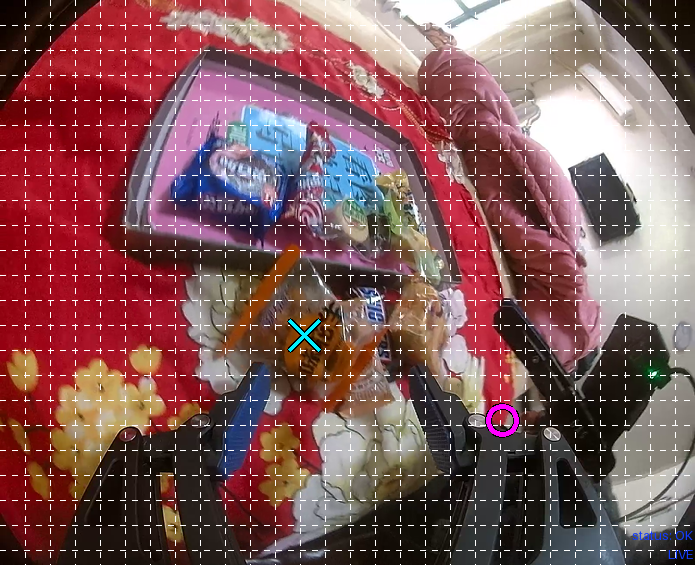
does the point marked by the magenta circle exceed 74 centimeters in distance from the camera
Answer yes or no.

no

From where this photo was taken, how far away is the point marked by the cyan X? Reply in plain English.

Close to 13.5 centimeters.

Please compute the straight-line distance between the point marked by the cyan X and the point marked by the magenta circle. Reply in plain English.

Approximately 37.6 centimeters.

